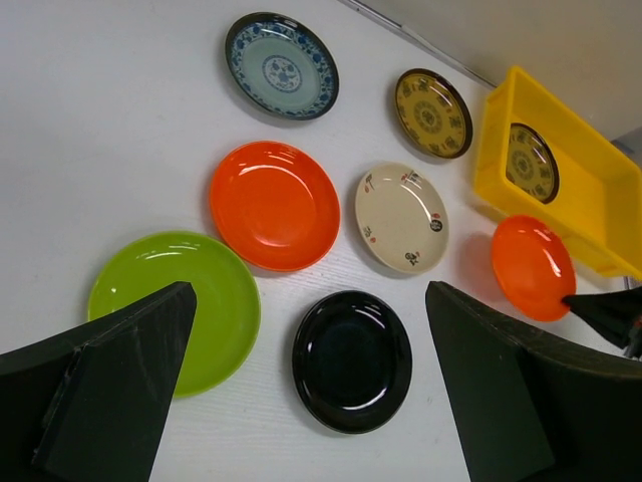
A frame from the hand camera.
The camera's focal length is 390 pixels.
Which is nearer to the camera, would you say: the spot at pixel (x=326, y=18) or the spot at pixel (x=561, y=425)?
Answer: The spot at pixel (x=561, y=425).
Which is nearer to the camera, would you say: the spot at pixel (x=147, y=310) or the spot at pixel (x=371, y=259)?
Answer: The spot at pixel (x=147, y=310).
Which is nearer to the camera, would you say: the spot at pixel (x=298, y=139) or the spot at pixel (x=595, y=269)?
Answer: The spot at pixel (x=298, y=139).
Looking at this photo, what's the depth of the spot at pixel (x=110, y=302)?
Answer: 340 mm.
